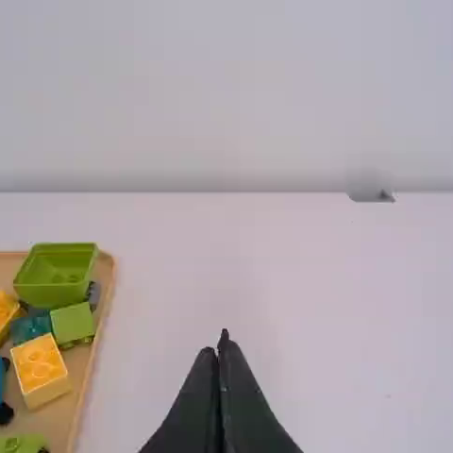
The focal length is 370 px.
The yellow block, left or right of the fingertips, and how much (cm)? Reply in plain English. The left/right gap between the gripper fingers and the yellow block measures 13.5cm left.
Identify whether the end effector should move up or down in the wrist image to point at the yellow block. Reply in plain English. In the wrist camera image, pointing straight at the yellow block requires the gripper to move down.
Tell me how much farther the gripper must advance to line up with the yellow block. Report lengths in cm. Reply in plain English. Only counting the approach direction, the yellow block is forward of the fingertip plane by 13.2cm.
